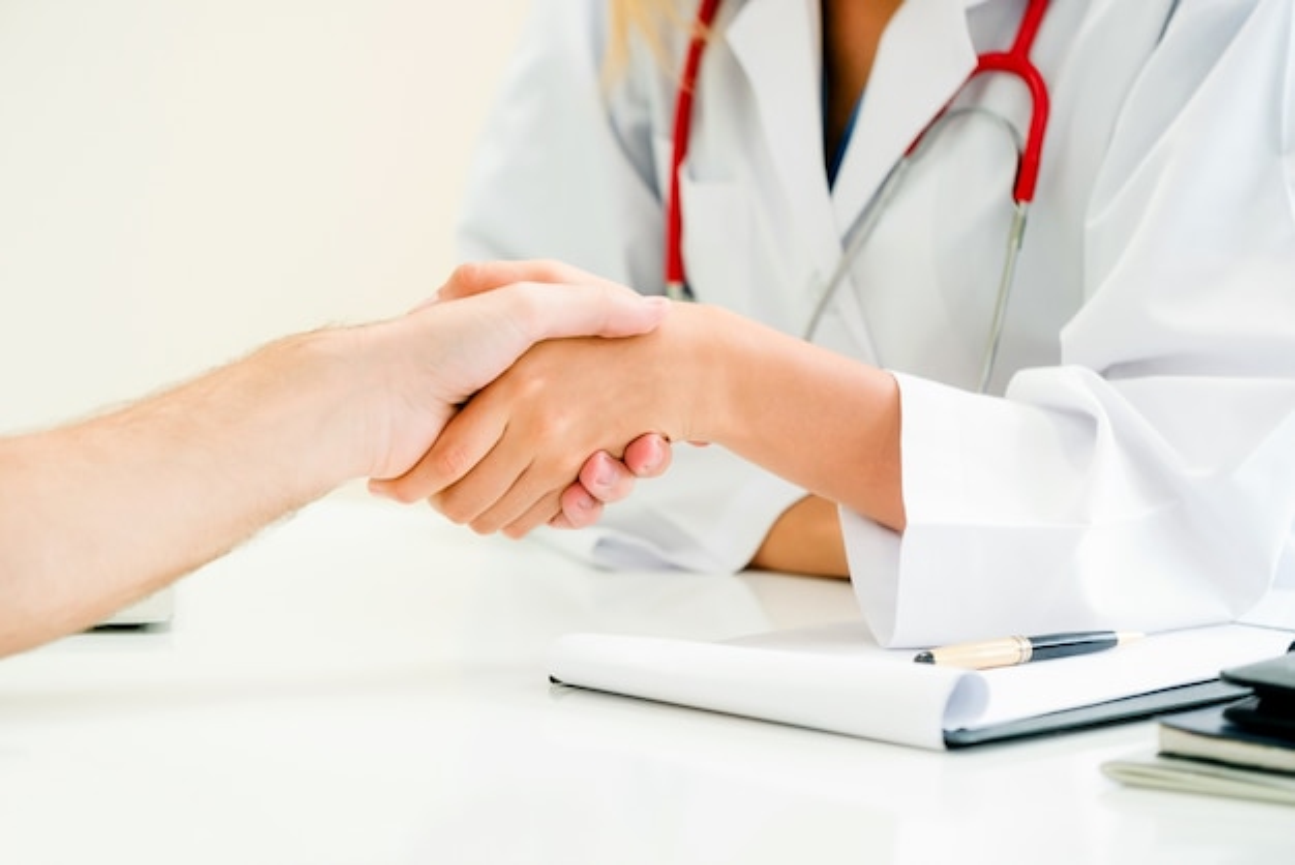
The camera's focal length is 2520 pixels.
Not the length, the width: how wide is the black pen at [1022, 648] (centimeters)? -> 1.4 cm
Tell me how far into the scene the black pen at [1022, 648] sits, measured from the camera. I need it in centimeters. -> 143.6 cm
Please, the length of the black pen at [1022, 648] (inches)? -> 5.1 in
